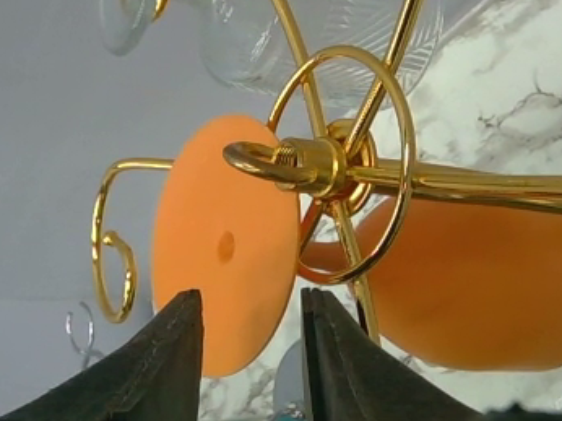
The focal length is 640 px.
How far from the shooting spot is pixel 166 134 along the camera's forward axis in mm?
634

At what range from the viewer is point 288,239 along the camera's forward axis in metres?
0.153

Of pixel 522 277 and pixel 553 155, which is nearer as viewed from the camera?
pixel 522 277

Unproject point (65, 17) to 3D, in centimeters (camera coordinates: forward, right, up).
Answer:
(46.8, -15.8, 14.2)

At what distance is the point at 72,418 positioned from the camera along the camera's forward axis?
0.078 meters

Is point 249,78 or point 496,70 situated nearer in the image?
point 249,78

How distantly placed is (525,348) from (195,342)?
0.489ft

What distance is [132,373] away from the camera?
9.5cm

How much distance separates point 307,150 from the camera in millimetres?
147

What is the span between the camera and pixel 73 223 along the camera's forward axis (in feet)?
2.515

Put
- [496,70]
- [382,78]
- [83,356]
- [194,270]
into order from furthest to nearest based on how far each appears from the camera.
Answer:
[83,356]
[496,70]
[194,270]
[382,78]

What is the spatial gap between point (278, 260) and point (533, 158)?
1.214 ft

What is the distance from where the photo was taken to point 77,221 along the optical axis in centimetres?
76.4

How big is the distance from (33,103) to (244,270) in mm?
450

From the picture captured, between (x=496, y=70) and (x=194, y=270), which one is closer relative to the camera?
(x=194, y=270)

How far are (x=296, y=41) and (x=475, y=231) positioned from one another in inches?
3.64

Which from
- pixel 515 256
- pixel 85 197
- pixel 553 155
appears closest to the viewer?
pixel 515 256

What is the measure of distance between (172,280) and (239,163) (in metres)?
0.067

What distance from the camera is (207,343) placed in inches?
6.82

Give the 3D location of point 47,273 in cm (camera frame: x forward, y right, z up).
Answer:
(88.6, -32.6, -8.9)

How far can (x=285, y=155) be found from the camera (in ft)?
0.486

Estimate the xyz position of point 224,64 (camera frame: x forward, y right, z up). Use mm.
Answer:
(228, -20, 52)

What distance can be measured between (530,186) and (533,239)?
6.0 cm
